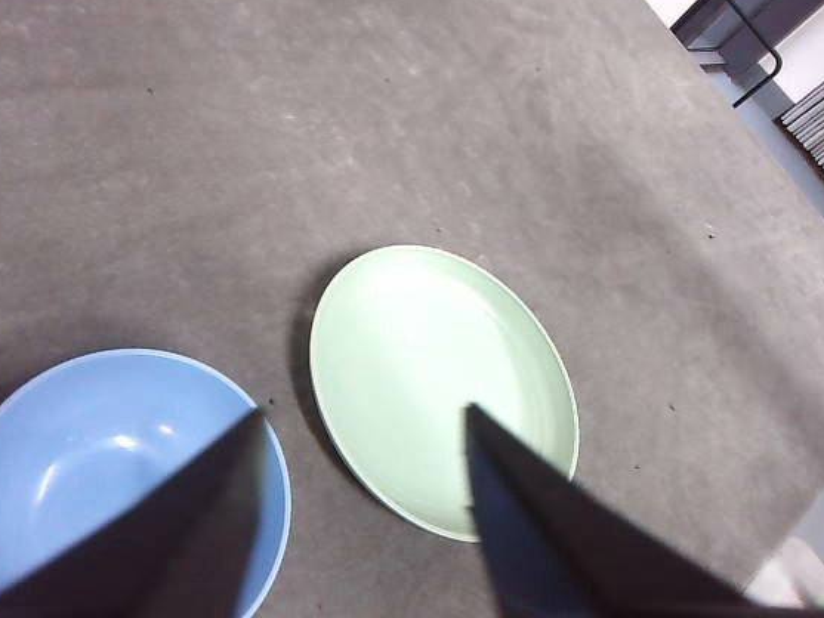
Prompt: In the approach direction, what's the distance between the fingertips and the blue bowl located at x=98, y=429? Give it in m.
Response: Roughly 0.173 m.

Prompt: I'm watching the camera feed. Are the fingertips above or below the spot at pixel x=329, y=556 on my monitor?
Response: The fingertips appear above the spot at pixel x=329, y=556 in the image.

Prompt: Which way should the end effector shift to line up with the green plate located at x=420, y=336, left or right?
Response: I'm going with right.

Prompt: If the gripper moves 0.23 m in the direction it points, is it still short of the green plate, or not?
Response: yes

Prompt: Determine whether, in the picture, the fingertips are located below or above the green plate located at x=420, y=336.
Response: In the picture, the fingertips are below the green plate located at x=420, y=336.

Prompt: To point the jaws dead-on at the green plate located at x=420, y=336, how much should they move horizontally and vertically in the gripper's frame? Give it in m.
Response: Shift 0.035 m right and 0.136 m down.

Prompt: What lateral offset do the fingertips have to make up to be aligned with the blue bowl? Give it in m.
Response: For the blue bowl: 0.131 m left.

